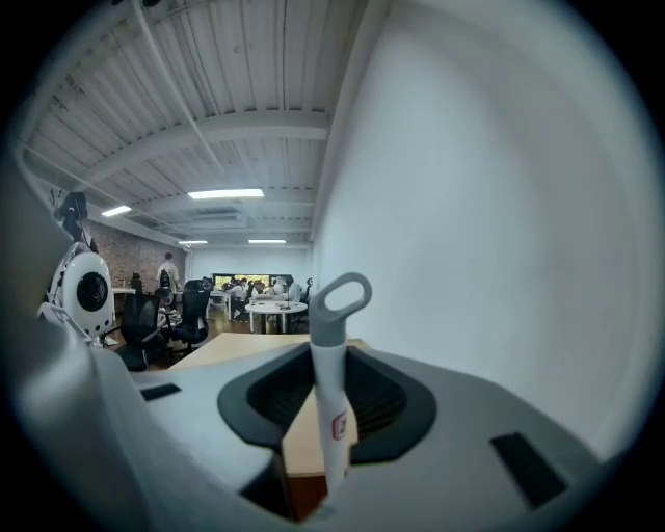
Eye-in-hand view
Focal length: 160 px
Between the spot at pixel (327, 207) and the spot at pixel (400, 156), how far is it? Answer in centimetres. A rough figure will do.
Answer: It's about 173 centimetres.
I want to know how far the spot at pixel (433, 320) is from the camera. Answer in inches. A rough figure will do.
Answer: The spot at pixel (433, 320) sits about 15 inches away.
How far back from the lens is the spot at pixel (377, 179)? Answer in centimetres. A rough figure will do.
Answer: The depth is 68 centimetres.
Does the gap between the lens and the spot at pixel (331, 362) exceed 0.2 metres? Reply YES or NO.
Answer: NO
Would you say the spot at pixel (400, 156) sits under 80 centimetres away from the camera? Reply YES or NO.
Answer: YES
